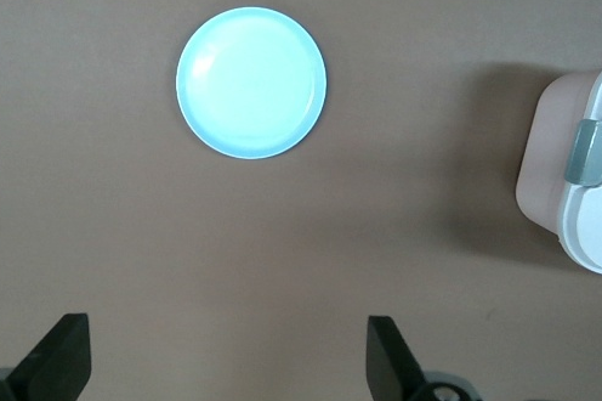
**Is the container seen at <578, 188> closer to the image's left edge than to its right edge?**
no

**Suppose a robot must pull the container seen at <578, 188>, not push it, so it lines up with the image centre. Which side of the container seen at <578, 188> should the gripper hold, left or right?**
left

